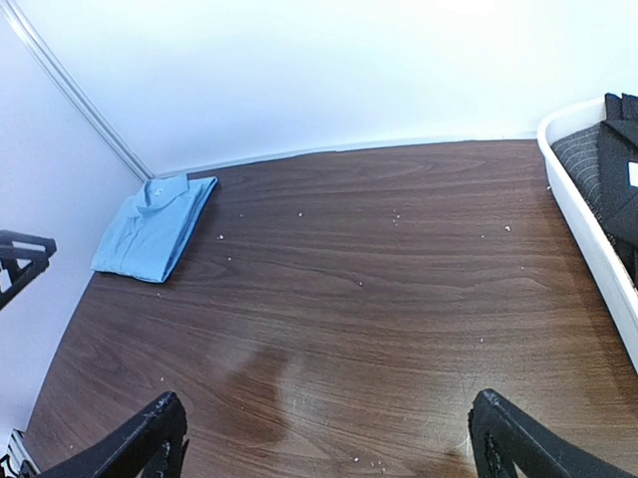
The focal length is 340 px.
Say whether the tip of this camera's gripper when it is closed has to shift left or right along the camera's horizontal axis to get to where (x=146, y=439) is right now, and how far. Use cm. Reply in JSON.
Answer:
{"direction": "left", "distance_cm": 4.8}

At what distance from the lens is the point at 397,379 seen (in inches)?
11.76

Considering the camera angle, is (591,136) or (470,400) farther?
(591,136)

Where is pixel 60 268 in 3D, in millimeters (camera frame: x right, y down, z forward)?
(-578, 69, 583)

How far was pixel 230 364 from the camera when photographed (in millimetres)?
376

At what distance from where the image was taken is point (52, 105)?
555mm

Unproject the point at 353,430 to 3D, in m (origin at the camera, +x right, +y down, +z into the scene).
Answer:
(0.028, 0.183, 0.283)

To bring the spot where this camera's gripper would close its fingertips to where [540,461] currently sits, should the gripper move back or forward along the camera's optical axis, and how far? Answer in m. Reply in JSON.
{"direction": "back", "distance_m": 0.038}

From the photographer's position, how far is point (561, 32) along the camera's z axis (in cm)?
29.7

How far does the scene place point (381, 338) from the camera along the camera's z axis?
33.2cm

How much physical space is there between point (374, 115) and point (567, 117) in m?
0.289

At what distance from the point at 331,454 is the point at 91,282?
2.062 ft

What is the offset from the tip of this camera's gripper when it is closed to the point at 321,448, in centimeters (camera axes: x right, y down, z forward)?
(-0.4, 14.9, 19.0)

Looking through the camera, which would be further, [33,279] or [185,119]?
[185,119]

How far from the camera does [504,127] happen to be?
1.457ft

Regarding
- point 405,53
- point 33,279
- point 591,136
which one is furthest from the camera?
point 405,53

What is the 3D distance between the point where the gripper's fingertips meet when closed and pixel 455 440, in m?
0.226

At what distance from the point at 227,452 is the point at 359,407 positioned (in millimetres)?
157

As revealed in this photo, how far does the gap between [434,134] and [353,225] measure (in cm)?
20.1

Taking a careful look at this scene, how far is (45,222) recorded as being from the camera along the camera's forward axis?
1.827ft

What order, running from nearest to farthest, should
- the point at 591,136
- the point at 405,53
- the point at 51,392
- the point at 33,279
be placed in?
the point at 33,279
the point at 591,136
the point at 405,53
the point at 51,392

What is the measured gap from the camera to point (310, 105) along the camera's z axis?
521 mm

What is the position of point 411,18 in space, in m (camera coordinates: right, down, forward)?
(0.111, -0.279, 0.359)

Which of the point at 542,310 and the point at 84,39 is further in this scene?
the point at 84,39

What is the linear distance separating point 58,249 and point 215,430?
0.561 m

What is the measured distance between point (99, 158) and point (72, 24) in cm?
33.8

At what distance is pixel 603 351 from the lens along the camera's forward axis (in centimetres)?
22.8
